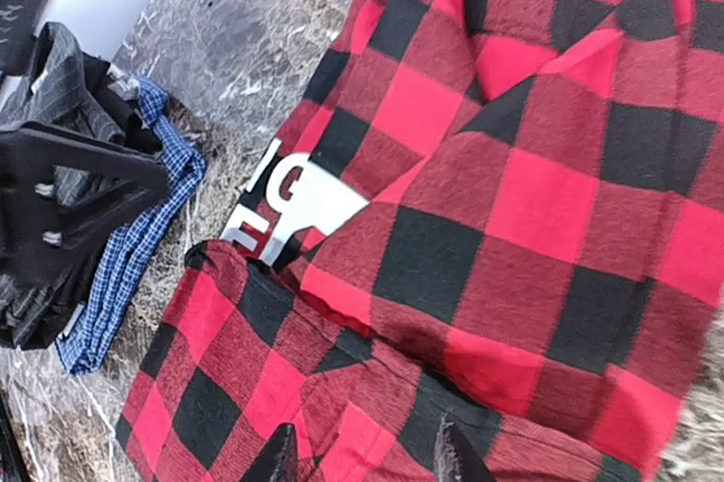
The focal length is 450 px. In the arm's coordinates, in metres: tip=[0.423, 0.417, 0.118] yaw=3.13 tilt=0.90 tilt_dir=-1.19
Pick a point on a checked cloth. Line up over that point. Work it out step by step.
Checked cloth: at (542, 94)
Going straight down, the gripper lands at: (465, 409)
Error right in the picture ≈ 0.051 m
Error up in the picture ≈ 0.127 m
Picture right, in the arm's axes = (cos(yaw), sin(yaw)) = (cos(3.13), sin(3.13)) = (-1.000, 0.012)
Picture up, in the arm's axes = (-sin(yaw), cos(yaw)) = (-0.012, -1.000)
Move = error right · picture right + error up · picture up = 0.051 · (-1.000, 0.012) + 0.127 · (-0.012, -1.000) = (-0.053, -0.126) m
Goal = tip + move = (0.423, 0.417) + (-0.053, -0.126) = (0.370, 0.291) m
Distance to move = √((-0.053)² + (-0.126)²) = 0.137 m
Already lined up (within 0.02 m)? 0.137 ≥ 0.02, so no
